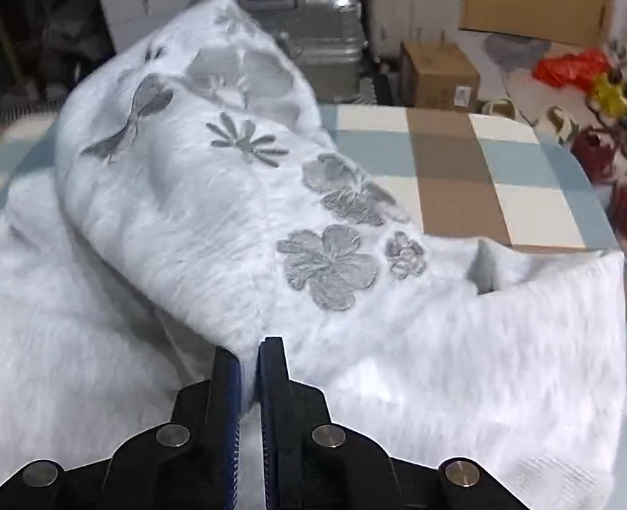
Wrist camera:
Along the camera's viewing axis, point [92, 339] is 20.7cm out.
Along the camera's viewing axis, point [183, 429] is 7.9cm out.
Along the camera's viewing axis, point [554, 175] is 31.9cm out.
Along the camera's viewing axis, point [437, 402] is 16.8cm out.
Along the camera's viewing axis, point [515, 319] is 17.8cm out.
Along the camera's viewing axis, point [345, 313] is 15.4cm out.
